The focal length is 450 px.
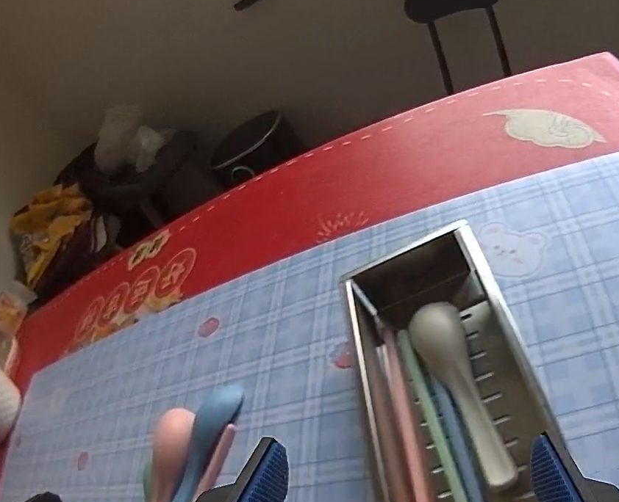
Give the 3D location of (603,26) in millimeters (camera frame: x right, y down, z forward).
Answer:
(737, -667, 944)

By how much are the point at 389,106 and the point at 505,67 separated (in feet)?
1.16

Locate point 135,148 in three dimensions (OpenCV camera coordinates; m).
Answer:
(-0.484, -0.293, 1.173)

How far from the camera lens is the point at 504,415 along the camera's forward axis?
8.72 inches

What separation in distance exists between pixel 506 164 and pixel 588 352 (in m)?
0.20

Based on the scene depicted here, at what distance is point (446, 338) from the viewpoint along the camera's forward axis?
0.26 m

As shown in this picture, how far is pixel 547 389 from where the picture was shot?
0.714ft

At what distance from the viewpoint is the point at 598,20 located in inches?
36.98

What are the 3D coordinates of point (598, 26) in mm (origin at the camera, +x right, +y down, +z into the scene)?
(726, -663, 950)

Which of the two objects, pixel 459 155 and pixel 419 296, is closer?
pixel 419 296

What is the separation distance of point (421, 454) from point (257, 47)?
3.883 ft

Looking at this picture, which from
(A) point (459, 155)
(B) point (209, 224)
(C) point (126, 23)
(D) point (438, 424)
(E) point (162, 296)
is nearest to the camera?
(D) point (438, 424)

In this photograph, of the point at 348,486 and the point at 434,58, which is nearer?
the point at 348,486

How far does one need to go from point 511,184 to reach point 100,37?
1311mm

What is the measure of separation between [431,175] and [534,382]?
0.27 metres

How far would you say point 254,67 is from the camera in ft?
3.98

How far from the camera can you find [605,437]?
0.589 ft

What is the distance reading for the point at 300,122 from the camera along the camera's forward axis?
130.4cm

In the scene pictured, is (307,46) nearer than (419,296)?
No

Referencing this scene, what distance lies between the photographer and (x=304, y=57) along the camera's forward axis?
1.18m

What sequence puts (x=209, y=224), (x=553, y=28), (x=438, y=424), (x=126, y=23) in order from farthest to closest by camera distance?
1. (x=126, y=23)
2. (x=553, y=28)
3. (x=209, y=224)
4. (x=438, y=424)

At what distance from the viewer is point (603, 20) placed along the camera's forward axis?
3.062 feet

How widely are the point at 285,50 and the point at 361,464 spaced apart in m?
1.15
